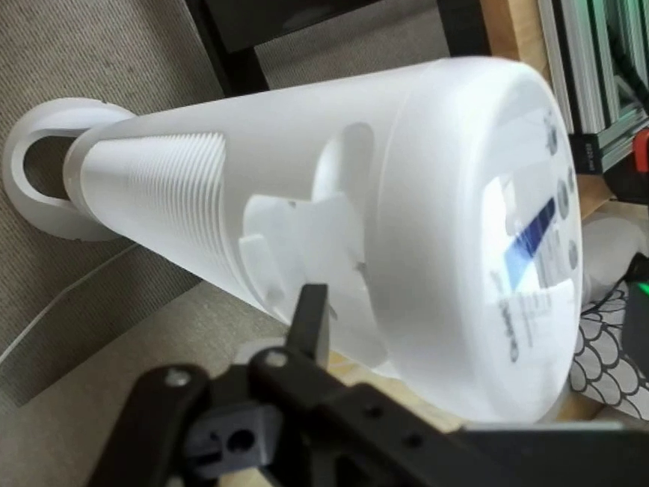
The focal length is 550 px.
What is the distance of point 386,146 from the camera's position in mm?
153

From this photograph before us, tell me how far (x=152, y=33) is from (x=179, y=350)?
1.945ft

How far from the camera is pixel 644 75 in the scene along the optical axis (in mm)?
493

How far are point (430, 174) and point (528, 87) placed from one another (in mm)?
61

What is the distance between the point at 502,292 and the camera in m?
0.14

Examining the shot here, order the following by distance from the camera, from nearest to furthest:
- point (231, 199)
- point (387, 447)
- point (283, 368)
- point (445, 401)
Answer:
point (387, 447), point (283, 368), point (445, 401), point (231, 199)

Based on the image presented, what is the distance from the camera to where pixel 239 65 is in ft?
3.42

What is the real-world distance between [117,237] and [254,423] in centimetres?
98.4

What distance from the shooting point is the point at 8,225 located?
0.96 meters

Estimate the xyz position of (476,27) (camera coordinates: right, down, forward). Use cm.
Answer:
(13.9, -19.8, 49.3)

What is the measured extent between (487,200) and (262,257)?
11.7 centimetres

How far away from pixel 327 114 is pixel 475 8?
358mm

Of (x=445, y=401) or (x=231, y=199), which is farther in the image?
(x=231, y=199)

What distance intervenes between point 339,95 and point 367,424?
14.0 cm

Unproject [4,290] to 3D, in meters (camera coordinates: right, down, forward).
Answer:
(-0.534, 0.079, 0.968)

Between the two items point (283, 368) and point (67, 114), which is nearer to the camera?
point (283, 368)

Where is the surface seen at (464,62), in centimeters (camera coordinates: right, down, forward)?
(4.3, -5.6, 16.7)

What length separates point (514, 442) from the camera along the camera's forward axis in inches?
3.54

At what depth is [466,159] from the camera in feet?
0.45

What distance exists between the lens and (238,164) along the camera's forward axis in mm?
242

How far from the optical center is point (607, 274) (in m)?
0.69

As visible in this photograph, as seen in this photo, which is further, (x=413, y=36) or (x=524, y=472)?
(x=413, y=36)

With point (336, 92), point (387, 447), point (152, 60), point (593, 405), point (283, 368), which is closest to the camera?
point (387, 447)
